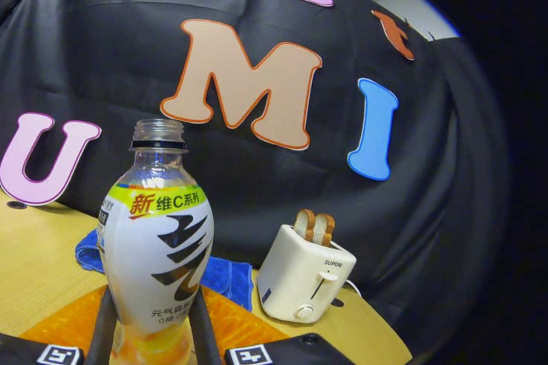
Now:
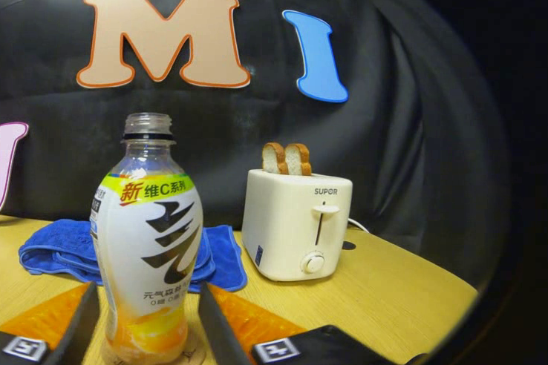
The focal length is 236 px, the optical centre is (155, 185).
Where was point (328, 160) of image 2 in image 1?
[351, 231]
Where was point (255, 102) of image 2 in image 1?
[306, 166]
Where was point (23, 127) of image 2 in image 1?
[96, 130]
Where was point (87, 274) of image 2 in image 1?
hidden
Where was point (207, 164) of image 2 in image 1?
[250, 208]
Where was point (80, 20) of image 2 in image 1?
[173, 44]
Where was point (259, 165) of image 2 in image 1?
[292, 223]
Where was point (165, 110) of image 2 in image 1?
[230, 154]
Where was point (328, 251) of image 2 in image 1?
[318, 306]
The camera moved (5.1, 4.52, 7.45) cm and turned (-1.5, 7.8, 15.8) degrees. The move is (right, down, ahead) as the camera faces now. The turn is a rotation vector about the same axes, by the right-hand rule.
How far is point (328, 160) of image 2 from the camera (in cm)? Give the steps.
In image 1: (351, 231)
Lens distortion: too large to triangulate
Estimated depth ≈ 43.3 cm
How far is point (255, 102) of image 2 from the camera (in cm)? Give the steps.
In image 1: (306, 166)
Lens distortion: too large to triangulate
Estimated depth ≈ 43.8 cm
